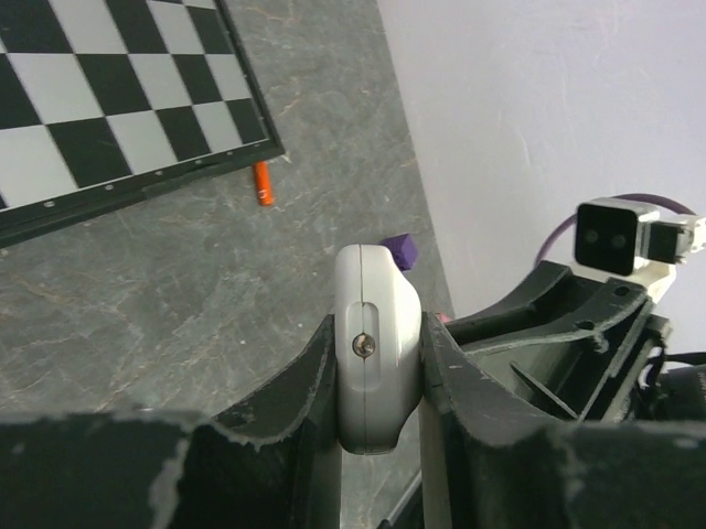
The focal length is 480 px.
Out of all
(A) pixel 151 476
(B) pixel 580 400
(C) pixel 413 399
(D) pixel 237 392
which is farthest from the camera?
(D) pixel 237 392

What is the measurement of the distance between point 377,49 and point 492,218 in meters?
0.32

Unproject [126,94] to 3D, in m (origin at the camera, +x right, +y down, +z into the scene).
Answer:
(-0.137, -0.103, 0.299)

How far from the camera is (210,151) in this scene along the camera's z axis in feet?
1.14

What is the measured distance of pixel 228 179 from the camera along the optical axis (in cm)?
39.0

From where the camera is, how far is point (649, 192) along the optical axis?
644 millimetres

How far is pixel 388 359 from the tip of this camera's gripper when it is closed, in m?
0.04

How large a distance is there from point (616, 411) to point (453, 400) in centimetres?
19.4

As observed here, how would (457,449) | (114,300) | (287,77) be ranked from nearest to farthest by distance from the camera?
(457,449)
(114,300)
(287,77)

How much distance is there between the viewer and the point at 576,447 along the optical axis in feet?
0.11

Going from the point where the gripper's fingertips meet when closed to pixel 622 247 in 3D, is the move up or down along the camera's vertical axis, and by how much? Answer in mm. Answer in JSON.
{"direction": "up", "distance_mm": 29}

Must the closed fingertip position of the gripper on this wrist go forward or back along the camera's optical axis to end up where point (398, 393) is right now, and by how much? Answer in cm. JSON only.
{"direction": "back", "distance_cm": 4.4}

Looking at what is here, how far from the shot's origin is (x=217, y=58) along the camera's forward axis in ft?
1.24

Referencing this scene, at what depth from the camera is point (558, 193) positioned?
0.70m

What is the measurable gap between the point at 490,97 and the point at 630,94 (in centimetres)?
19.8

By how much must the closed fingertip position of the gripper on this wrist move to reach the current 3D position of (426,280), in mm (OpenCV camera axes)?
(99, 4, 547)

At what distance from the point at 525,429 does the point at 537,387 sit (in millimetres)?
163

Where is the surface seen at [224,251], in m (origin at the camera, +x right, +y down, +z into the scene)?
(-0.097, -0.010, 0.371)

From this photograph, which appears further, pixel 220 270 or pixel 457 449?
pixel 220 270

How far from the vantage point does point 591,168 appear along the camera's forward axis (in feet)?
2.22

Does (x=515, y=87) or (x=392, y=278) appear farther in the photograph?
(x=515, y=87)

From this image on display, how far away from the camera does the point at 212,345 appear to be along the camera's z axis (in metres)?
0.34

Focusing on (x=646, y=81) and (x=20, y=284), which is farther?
(x=646, y=81)

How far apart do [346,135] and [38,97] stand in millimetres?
364

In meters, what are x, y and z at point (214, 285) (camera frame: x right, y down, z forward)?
(-0.100, 0.016, 0.356)

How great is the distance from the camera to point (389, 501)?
0.50 m

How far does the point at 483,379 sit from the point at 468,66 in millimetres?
744
